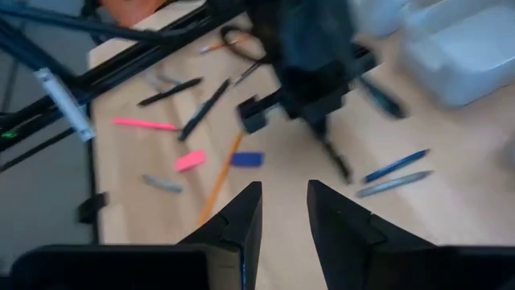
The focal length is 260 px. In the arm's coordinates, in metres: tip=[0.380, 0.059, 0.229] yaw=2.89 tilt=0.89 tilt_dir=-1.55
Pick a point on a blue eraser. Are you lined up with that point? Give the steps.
Blue eraser: at (245, 159)
Where the gripper would land if lowered vertically: (330, 252)
Offset right in the image ≈ -0.110 m
Offset up in the image ≈ 0.134 m
Image right, in the arm's axes = (cos(yaw), sin(yaw)) = (cos(2.89), sin(2.89)) = (-0.969, 0.249)
Image up, in the arm's axes = (-sin(yaw), cos(yaw)) = (-0.249, -0.969)
Move = offset right × image right + offset up × image up = -0.110 × (-0.969, 0.249) + 0.134 × (-0.249, -0.969) = (0.073, -0.157) m
Target = tip + move = (0.380, 0.059) + (0.073, -0.157) = (0.453, -0.098) m
Length of the move = √(0.073² + (-0.157)²) = 0.173 m
Lined up (within 0.02 m)? 0.173 ≥ 0.02, so no
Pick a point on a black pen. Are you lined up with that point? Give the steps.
Black pen: at (208, 105)
Where the gripper would land if lowered vertically: (330, 252)
Offset right in the image ≈ -0.183 m
Offset up in the image ≈ 0.250 m
Image right, in the arm's axes = (cos(yaw), sin(yaw)) = (cos(2.89), sin(2.89)) = (-0.969, 0.249)
Image up, in the arm's axes = (-sin(yaw), cos(yaw)) = (-0.249, -0.969)
Move = offset right × image right + offset up × image up = -0.183 × (-0.969, 0.249) + 0.250 × (-0.249, -0.969) = (0.115, -0.288) m
Target = tip + move = (0.380, 0.059) + (0.115, -0.288) = (0.495, -0.229) m
Length of the move = √(0.115² + (-0.288)²) = 0.310 m
Lined up (within 0.02 m)? 0.310 ≥ 0.02, so no
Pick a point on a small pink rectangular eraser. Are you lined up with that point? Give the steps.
Small pink rectangular eraser: at (194, 159)
Where the gripper would land if lowered vertically: (330, 252)
Offset right in the image ≈ -0.198 m
Offset up in the image ≈ 0.145 m
Image right, in the arm's axes = (cos(yaw), sin(yaw)) = (cos(2.89), sin(2.89)) = (-0.969, 0.249)
Image up, in the arm's axes = (-sin(yaw), cos(yaw)) = (-0.249, -0.969)
Move = offset right × image right + offset up × image up = -0.198 × (-0.969, 0.249) + 0.145 × (-0.249, -0.969) = (0.156, -0.190) m
Target = tip + move = (0.380, 0.059) + (0.156, -0.190) = (0.536, -0.131) m
Length of the move = √(0.156² + (-0.190)²) = 0.246 m
Lined up (within 0.02 m)? 0.246 ≥ 0.02, so no
